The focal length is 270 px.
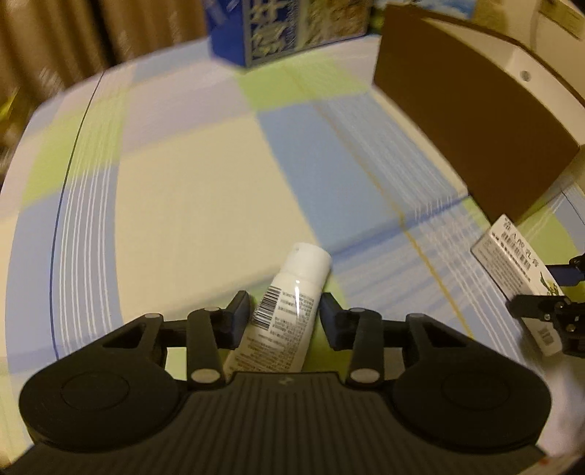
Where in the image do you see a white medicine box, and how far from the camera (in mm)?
(512, 259), 158 mm

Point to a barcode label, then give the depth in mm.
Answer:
(267, 308), 143 mm

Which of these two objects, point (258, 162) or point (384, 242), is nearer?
point (384, 242)

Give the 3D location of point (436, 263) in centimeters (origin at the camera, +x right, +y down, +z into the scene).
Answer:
(11.5, 2.4, 18.6)

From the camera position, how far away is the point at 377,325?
8.9 cm

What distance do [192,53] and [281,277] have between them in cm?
41.3

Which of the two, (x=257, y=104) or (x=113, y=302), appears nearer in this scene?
(x=113, y=302)

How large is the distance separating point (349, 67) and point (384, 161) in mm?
199

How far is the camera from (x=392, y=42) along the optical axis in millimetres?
236

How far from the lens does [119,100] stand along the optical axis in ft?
0.965

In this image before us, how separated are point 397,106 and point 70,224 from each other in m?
0.374

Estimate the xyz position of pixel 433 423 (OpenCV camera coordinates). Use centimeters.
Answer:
(3.1, 4.0, 4.0)

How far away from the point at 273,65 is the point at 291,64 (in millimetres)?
26

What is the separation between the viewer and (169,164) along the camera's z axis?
23.0 cm

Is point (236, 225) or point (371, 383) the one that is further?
point (236, 225)

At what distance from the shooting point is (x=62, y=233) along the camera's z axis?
190mm

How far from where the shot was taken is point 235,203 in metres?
0.209

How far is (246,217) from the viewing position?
0.664 feet

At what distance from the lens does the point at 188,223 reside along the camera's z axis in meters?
0.199
